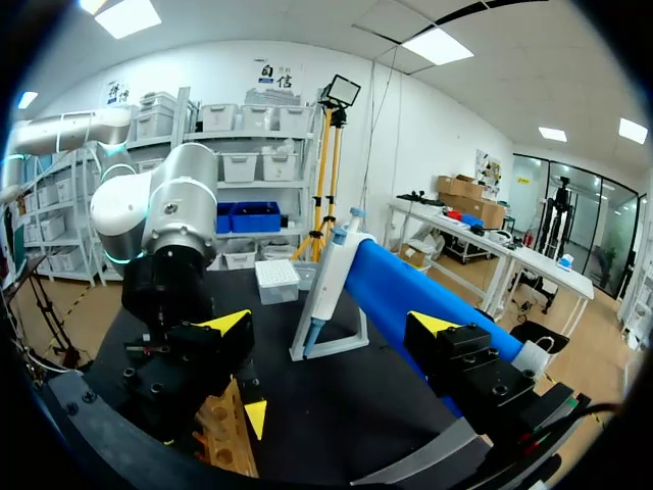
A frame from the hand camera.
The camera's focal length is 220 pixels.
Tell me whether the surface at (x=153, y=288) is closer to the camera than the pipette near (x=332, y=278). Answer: Yes.
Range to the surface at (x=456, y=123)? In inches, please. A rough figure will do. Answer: 111 inches.
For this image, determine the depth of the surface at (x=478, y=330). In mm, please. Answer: 64 millimetres.
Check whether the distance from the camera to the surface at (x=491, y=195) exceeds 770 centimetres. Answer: No.
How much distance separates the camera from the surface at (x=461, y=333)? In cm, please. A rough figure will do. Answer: 7 centimetres.
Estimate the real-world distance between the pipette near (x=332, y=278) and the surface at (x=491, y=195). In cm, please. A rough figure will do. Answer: 499 centimetres.
